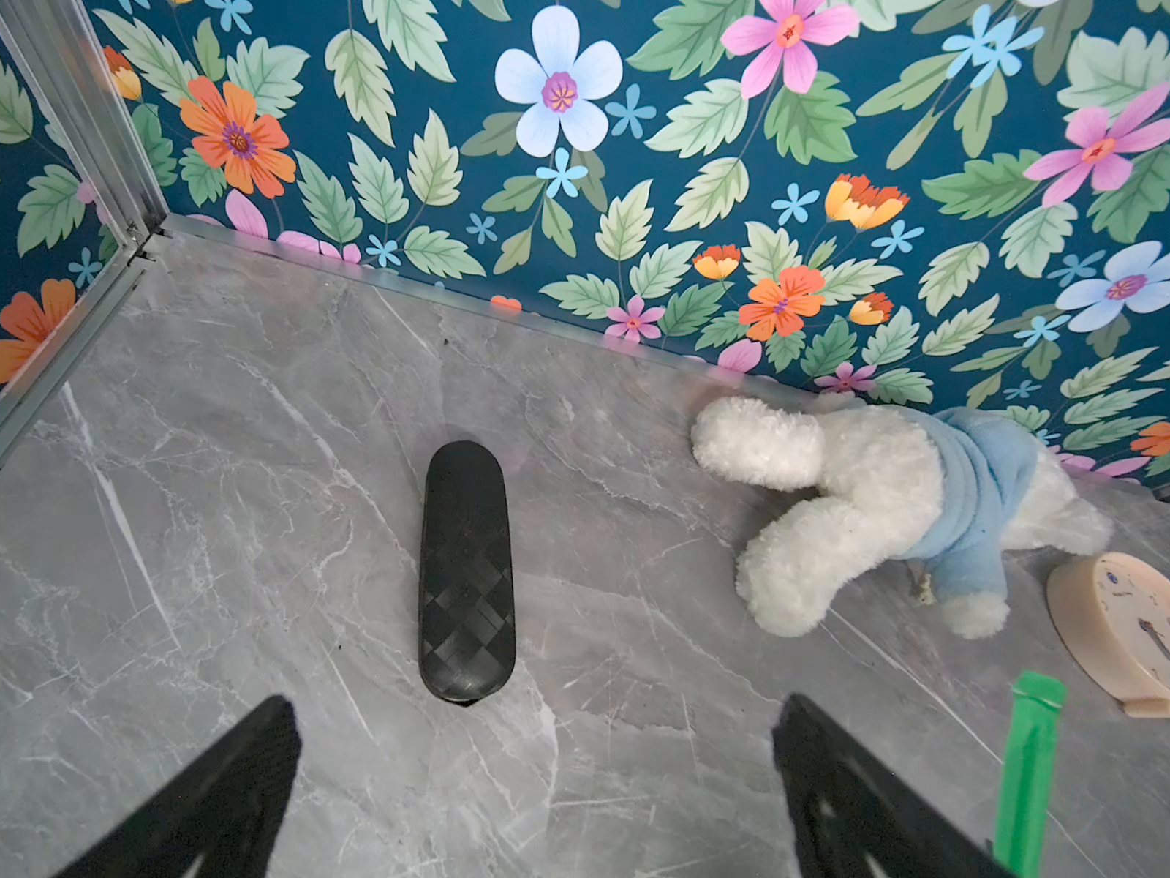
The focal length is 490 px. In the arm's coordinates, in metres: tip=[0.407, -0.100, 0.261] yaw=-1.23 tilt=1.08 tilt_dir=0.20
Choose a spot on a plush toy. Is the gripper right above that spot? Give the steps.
Plush toy: pixel (941, 489)
Spot straight below the gripper: (442, 769)
Offset right in the image ≈ 0.332 m
Offset up in the image ≈ 0.160 m
Image right, in the arm's axes = (cos(yaw), sin(yaw)) = (cos(-1.23), sin(-1.23)) = (0.334, -0.942)
Image up, in the arm's axes = (-sin(yaw), cos(yaw)) = (0.942, 0.334)
Move = offset right × image right + offset up × image up = 0.332 × (0.334, -0.942) + 0.160 × (0.942, 0.334) = (0.262, -0.259) m
New position = tip + move = (0.407, -0.100) + (0.262, -0.259) = (0.669, -0.359) m
Distance to move = √(0.262² + (-0.259)²) = 0.368 m
Lined up (within 0.02 m)? 0.368 ≥ 0.02, so no
